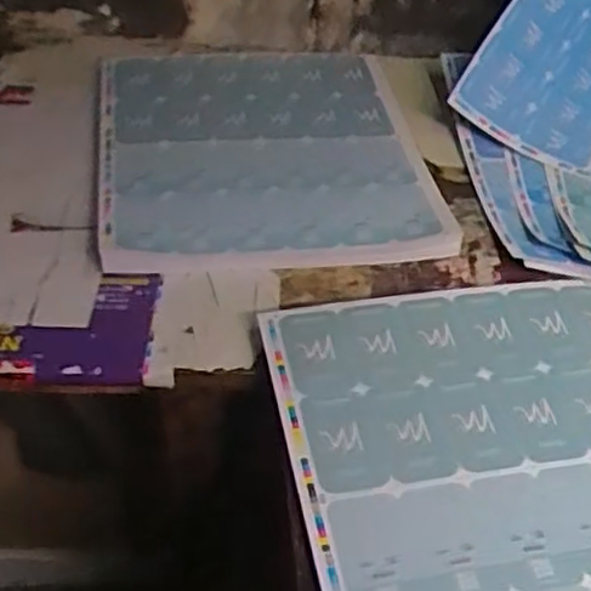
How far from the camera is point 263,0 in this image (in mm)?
1192

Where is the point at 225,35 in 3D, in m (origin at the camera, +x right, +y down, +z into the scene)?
(-0.103, -0.381, 1.189)

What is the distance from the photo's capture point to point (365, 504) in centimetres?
60.1

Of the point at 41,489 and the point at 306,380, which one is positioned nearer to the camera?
the point at 306,380

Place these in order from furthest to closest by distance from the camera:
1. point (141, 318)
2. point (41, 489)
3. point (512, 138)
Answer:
1. point (41, 489)
2. point (512, 138)
3. point (141, 318)

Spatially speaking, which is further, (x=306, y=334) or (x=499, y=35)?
(x=499, y=35)

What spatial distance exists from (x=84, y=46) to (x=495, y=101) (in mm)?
623

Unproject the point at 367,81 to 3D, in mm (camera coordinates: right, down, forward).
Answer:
(96, -287, 1083)

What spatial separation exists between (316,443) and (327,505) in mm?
56

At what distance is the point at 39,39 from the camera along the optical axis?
1216 mm

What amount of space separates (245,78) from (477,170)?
32.9 centimetres

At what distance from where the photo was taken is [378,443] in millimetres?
641

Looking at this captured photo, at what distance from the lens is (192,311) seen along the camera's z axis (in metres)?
0.80

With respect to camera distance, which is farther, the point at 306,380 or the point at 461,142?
the point at 461,142

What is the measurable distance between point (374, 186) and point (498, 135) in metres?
0.20

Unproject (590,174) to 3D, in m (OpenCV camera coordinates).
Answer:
(0.362, -0.149, 0.980)

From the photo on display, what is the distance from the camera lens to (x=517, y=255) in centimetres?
85.7

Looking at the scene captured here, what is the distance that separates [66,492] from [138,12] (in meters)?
0.82

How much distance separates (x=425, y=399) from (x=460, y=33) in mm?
679

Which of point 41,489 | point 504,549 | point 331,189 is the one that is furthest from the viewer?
point 41,489

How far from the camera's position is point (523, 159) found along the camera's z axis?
990 millimetres

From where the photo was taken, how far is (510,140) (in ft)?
3.27

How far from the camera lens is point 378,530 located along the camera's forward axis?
582 mm
